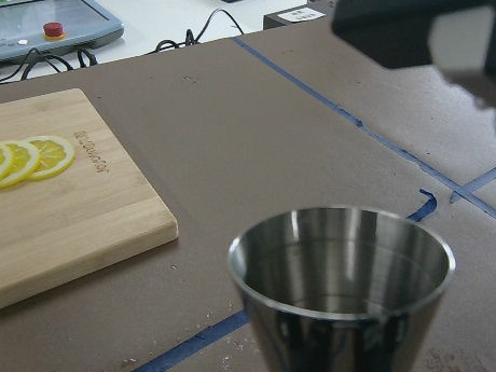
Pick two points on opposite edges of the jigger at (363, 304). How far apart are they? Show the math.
Real size ≈ 4.1 cm
Edges: (243, 304), (439, 304)
Size in pixels = 439 - 243 = 196 px
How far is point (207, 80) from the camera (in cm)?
59.5
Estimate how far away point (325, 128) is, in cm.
52.7
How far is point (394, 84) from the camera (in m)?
0.62
